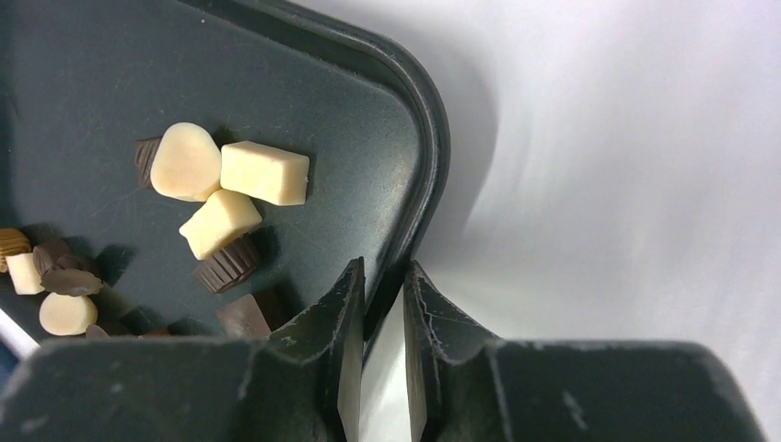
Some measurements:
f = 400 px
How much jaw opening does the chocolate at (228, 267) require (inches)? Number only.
0.7

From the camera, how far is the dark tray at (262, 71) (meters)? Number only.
0.169

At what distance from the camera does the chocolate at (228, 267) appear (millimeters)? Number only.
177

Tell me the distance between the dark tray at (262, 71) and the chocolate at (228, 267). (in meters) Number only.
0.086

